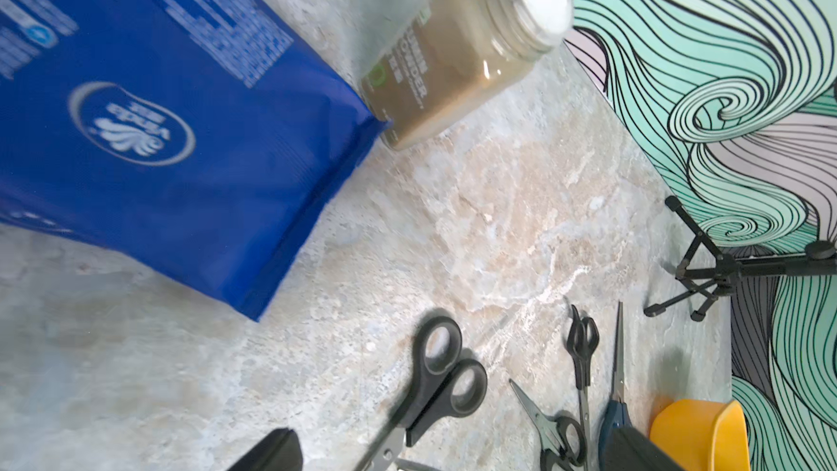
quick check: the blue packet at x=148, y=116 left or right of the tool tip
left
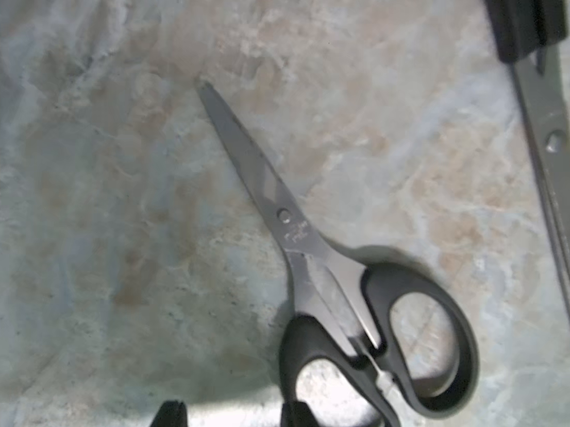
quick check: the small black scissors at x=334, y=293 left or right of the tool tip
right
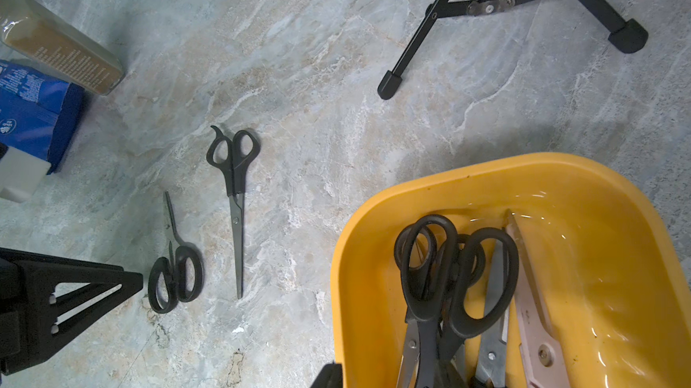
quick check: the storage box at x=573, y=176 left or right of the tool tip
right
